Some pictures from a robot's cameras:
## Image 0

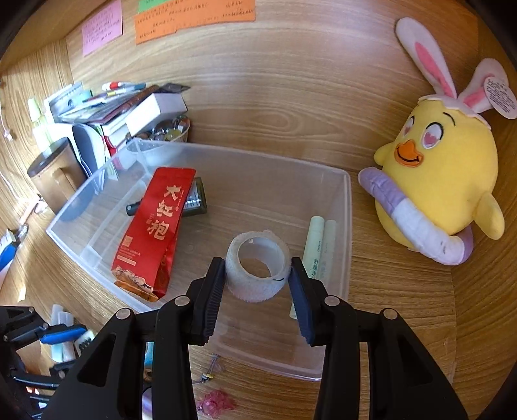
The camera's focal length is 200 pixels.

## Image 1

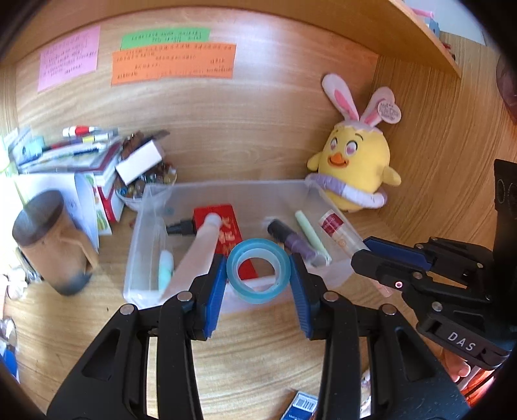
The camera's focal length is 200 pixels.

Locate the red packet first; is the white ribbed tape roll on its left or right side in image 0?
right
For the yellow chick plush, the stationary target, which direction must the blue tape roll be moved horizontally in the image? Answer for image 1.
right
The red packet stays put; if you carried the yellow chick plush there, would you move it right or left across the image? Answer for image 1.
left
